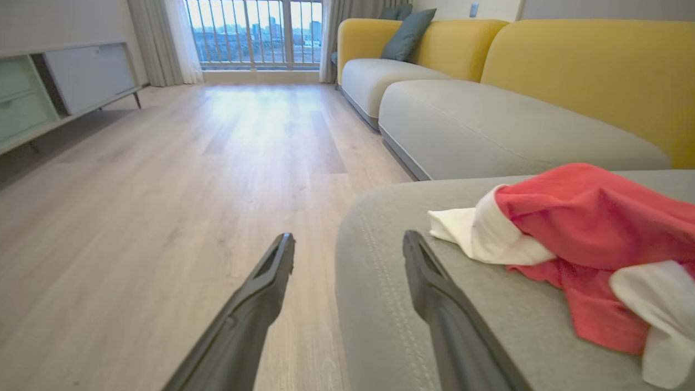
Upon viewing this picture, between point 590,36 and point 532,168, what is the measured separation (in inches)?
31.49

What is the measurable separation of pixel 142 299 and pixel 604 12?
2076mm

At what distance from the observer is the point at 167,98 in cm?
259.7

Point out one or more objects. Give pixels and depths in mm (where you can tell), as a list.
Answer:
- low sideboard (59,86): 1388 mm
- window (252,31)
- seat (534,333): 226 mm
- blue cushion (407,32): 2381 mm

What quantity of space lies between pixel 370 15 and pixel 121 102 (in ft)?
9.452

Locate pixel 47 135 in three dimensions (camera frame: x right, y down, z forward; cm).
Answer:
(-195.0, -39.0, 169.5)

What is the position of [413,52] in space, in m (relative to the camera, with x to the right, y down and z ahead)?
(0.590, -1.268, 2.439)

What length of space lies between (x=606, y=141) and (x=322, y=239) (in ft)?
2.820

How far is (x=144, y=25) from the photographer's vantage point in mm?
2790

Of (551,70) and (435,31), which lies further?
(435,31)

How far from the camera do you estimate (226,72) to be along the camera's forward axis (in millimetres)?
3356

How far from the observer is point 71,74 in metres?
1.466

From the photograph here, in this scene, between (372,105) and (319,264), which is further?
(372,105)

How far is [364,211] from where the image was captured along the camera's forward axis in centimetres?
43.8

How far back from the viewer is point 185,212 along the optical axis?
1.021 metres

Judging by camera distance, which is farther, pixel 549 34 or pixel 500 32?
pixel 500 32

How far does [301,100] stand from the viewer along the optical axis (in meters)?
2.629

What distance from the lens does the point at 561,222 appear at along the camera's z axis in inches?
9.08
